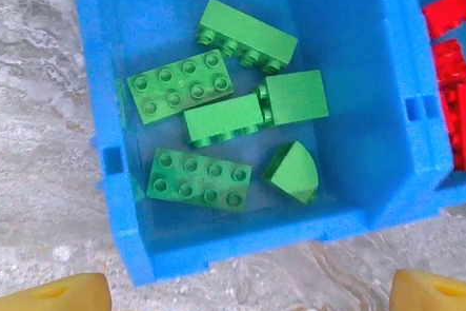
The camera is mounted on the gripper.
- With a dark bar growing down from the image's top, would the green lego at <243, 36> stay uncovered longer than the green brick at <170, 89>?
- no
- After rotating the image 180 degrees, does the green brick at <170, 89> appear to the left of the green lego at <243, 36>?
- no
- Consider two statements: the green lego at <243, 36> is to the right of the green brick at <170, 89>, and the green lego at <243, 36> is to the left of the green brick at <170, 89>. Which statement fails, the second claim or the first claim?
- the second claim
